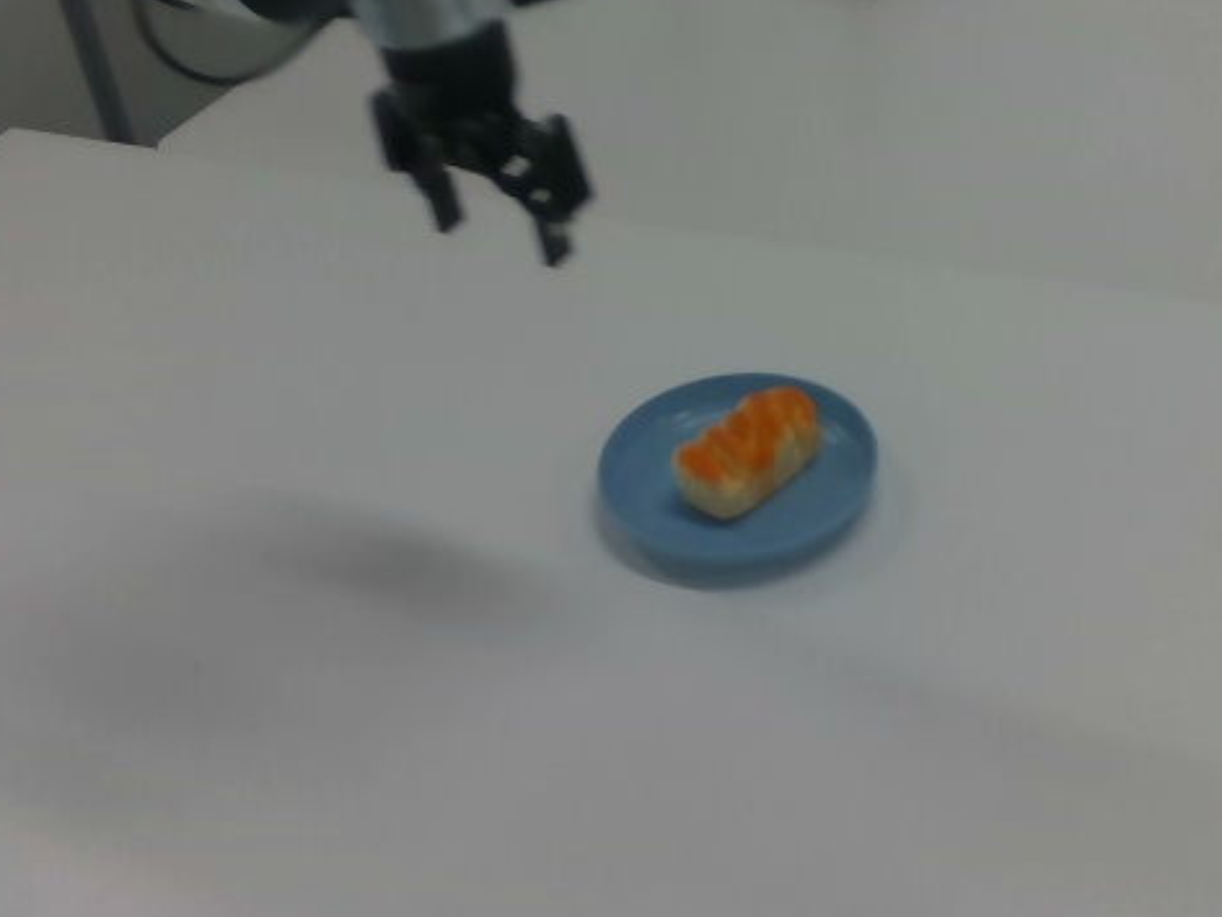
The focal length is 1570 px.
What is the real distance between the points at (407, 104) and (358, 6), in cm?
6.7
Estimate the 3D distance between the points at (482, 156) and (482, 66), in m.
0.061
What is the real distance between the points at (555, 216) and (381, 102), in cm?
13.4
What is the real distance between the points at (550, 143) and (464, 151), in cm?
5.8
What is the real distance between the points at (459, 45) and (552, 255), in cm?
15.0
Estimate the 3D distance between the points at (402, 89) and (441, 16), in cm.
6.2
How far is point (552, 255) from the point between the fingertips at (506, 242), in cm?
5.0
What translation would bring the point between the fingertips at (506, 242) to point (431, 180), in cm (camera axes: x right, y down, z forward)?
-4.7, -3.9, -0.4
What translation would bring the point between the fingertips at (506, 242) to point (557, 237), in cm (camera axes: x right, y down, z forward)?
3.5, -0.1, -5.0
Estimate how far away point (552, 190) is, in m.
0.907
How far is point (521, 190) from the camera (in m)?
0.925
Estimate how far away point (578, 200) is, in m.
0.922
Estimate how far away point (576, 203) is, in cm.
92.1
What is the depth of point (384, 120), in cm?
96.7
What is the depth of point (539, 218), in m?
0.933
